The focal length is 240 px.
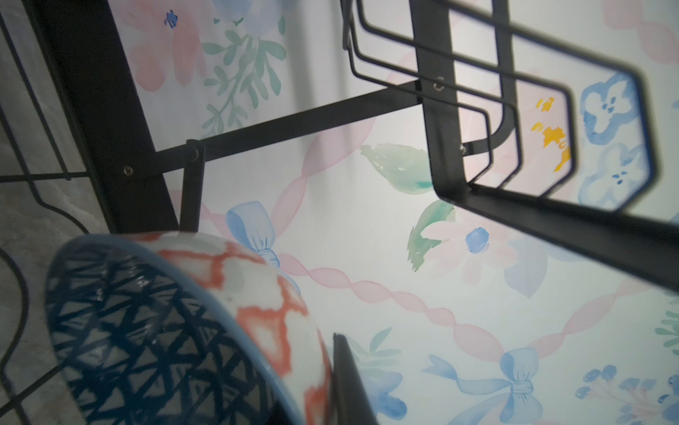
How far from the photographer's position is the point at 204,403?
11.3cm

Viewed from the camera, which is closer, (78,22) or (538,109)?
(78,22)

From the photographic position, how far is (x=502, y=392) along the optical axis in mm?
352

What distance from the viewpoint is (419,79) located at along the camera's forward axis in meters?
0.124

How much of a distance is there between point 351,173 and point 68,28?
22.2 cm

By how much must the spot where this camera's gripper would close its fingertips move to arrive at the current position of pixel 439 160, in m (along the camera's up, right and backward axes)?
(0.077, 0.065, -0.034)

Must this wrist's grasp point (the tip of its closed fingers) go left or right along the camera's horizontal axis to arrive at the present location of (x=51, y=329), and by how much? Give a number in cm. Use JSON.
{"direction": "left", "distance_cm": 10.0}

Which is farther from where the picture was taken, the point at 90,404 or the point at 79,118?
the point at 79,118

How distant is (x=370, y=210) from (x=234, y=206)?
154mm

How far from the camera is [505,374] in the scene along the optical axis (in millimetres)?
341

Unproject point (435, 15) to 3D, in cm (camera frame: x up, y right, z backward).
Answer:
(9.1, 5.7, -11.7)

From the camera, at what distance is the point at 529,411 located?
1.184 ft

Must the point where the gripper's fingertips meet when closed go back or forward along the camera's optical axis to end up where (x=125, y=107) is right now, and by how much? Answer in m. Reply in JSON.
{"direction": "forward", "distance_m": 0.049}

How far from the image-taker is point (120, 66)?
0.140 meters

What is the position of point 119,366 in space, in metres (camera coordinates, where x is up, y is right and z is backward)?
(-0.063, -0.088, -0.104)

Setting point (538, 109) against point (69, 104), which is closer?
point (69, 104)

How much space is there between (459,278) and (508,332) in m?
0.111

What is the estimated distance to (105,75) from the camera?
0.140 m

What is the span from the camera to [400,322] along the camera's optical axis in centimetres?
31.8

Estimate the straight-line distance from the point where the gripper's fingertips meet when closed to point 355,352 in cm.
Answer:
27.9

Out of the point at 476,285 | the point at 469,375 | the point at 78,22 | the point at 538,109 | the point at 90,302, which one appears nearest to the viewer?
the point at 90,302

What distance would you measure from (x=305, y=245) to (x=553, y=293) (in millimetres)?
319

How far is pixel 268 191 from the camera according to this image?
0.872 ft

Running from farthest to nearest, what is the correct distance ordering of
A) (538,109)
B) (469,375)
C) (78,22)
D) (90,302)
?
1. (469,375)
2. (538,109)
3. (78,22)
4. (90,302)

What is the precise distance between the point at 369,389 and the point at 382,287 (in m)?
0.168

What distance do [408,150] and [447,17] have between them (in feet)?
0.454

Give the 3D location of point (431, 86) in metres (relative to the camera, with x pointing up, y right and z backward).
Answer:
(0.061, 0.057, -0.123)
